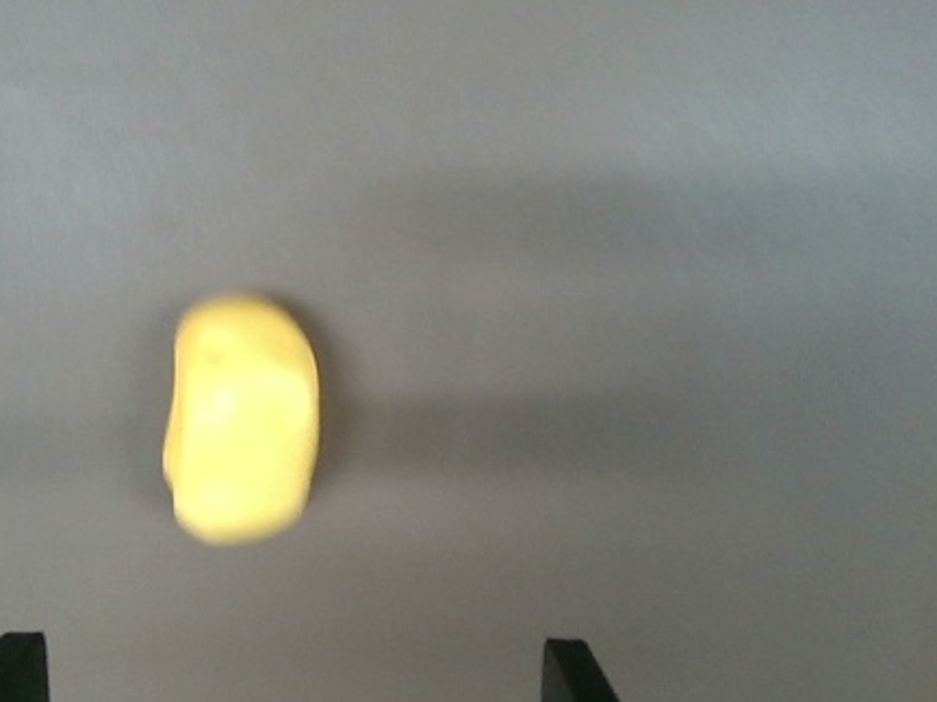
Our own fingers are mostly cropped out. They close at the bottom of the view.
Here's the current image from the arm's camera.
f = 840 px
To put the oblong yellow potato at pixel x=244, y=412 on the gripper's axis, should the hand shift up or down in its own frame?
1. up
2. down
1
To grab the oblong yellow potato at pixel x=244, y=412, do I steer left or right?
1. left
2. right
1
